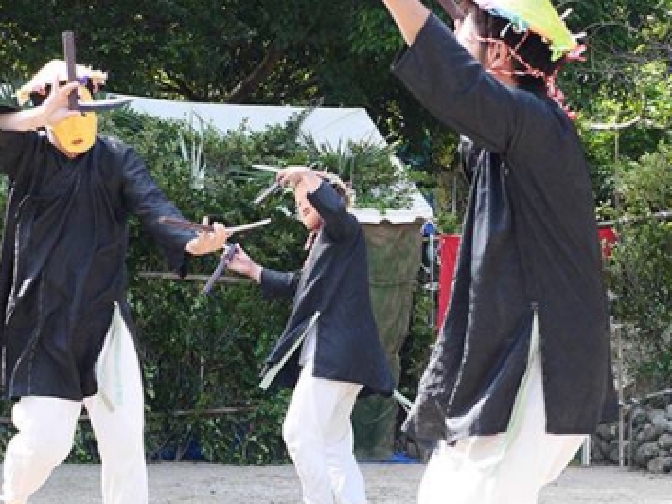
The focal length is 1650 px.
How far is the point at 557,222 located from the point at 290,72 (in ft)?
50.9

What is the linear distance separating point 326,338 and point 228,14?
10.7 metres

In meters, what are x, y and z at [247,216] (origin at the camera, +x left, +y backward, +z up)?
(0.67, -12.46, 0.26)

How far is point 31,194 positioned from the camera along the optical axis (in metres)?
6.41

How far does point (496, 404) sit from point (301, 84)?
50.7 ft

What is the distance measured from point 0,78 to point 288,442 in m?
8.41

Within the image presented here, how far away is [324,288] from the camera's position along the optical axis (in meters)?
8.39

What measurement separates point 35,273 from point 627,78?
9.95 m

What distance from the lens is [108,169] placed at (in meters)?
6.46

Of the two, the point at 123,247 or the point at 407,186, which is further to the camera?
the point at 407,186

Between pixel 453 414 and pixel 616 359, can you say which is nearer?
pixel 453 414

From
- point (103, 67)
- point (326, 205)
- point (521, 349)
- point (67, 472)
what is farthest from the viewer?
point (103, 67)

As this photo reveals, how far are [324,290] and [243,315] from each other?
4022 millimetres

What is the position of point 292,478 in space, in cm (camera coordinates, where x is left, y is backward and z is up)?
(30, -1149, -158)

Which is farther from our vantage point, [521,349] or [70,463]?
[70,463]

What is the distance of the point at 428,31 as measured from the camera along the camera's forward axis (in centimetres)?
399

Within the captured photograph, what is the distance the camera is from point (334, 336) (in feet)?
27.2

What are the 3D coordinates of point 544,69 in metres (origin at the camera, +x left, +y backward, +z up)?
(-0.57, -4.53, 0.50)

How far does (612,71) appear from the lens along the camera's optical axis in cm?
1446

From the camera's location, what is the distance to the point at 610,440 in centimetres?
1312

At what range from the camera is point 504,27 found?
449cm

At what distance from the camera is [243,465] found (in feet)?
40.5

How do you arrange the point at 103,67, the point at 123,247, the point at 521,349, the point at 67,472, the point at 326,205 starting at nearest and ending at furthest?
1. the point at 521,349
2. the point at 123,247
3. the point at 326,205
4. the point at 67,472
5. the point at 103,67
